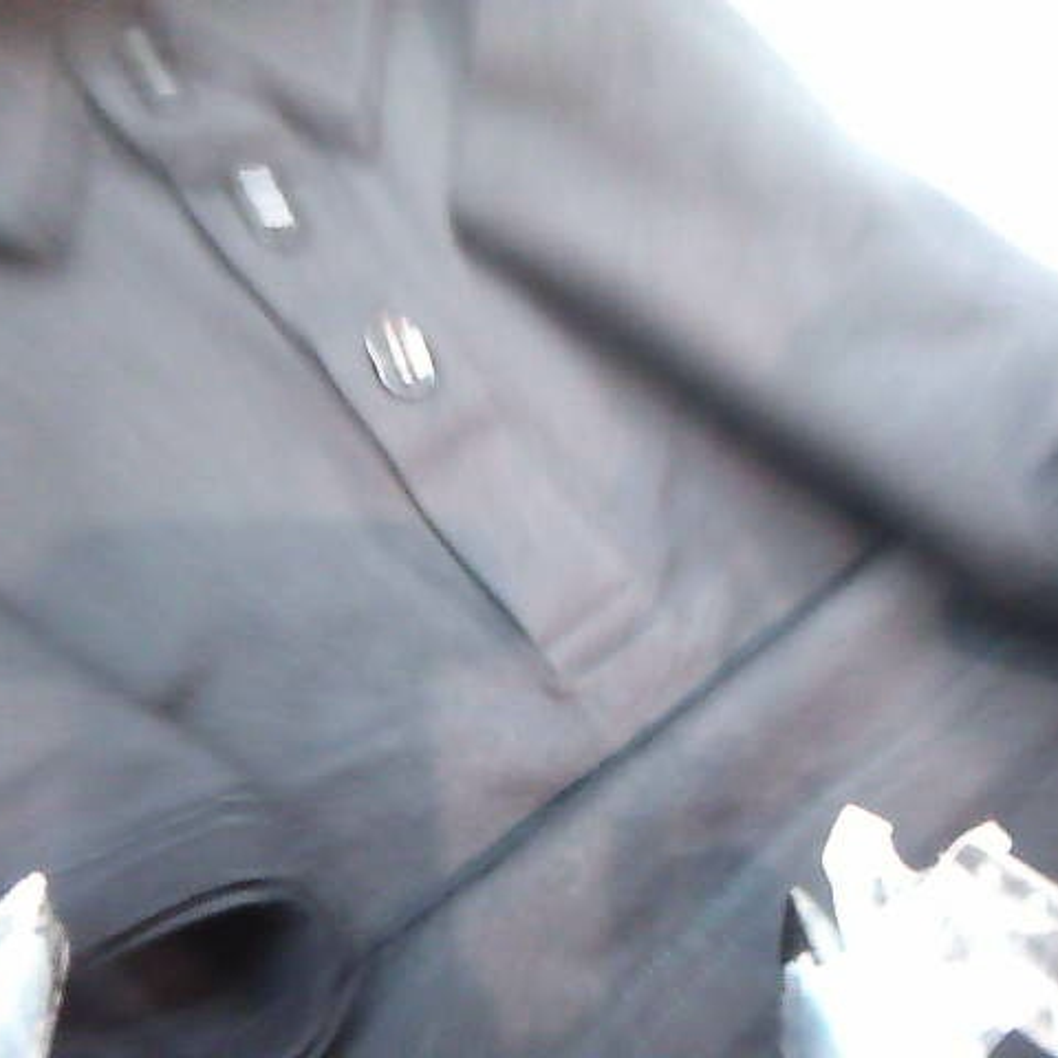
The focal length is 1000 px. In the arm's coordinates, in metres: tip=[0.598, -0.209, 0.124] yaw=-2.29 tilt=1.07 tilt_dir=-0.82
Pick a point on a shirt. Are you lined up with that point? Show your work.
Shirt: pixel (340, 574)
Spot straight below the gripper: (361, 1013)
Offset right in the picture ~ -0.012 m
Offset up in the picture ~ 0.068 m
Picture right, in the arm's axes = (cos(yaw), sin(yaw)) = (cos(-2.29), sin(-2.29)) = (-0.659, -0.752)
Picture up, in the arm's axes = (-sin(yaw), cos(yaw)) = (0.752, -0.659)
Move = offset right * picture right + offset up * picture up = -0.012 * (-0.659, -0.752) + 0.068 * (0.752, -0.659) = (0.059, -0.036) m
Goal = tip + move = (0.598, -0.209) + (0.059, -0.036) = (0.657, -0.245) m
Distance to move = sqrt(0.059**2 + (-0.036)**2) = 0.069 m
Lined up (within 0.02 m)? 0.069 >= 0.02, so no
